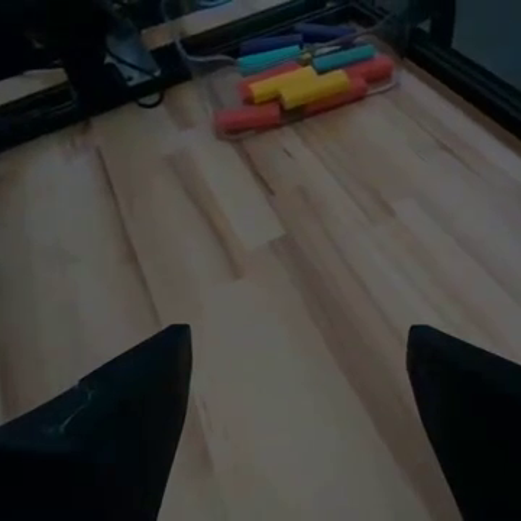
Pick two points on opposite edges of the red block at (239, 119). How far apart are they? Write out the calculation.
True size: about 7.4 cm
Opposite edges: (214, 123), (280, 113)
Apparent size = sqrt((280 - 214)^2 + (123 - 113)^2) = 67 px
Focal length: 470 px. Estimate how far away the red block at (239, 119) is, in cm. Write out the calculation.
Depth = focal length * true size / apparent size = 470 * 7.4 / 67 = 51.9 cm
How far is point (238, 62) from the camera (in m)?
0.57
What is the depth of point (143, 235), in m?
0.46
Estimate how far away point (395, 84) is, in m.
0.55
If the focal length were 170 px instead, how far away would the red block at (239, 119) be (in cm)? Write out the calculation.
Depth = focal length * true size / apparent size = 170 * 7.4 / 67 = 18.8 cm
